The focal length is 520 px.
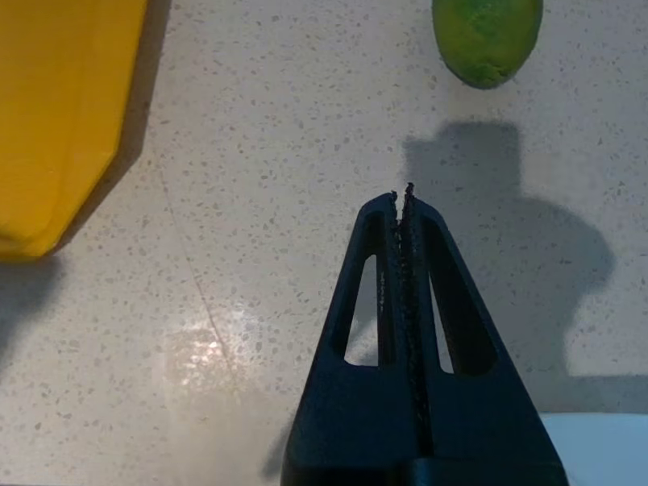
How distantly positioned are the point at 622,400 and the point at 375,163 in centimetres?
20.4

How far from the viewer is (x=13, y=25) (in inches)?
12.63

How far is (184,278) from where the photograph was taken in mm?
308

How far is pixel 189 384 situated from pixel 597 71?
309 mm

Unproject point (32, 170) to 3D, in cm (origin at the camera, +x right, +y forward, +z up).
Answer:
(-17.2, 31.4, 4.3)

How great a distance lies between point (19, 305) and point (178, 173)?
0.118 metres

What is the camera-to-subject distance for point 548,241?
1.005 feet

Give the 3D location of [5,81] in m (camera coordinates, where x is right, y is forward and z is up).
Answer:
(-0.191, 0.318, 0.096)

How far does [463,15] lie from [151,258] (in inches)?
8.65

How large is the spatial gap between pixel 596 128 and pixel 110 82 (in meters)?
0.284

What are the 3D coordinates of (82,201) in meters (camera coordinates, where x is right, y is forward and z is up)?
(-0.135, 0.297, 0.023)

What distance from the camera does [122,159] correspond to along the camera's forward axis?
1.022 ft

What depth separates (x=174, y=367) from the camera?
12.03 inches

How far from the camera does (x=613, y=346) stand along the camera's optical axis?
30.3 centimetres

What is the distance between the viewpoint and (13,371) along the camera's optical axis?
30.6cm

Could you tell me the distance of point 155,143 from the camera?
312mm

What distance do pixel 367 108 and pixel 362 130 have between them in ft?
0.045

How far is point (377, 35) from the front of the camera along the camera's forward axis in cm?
31.3
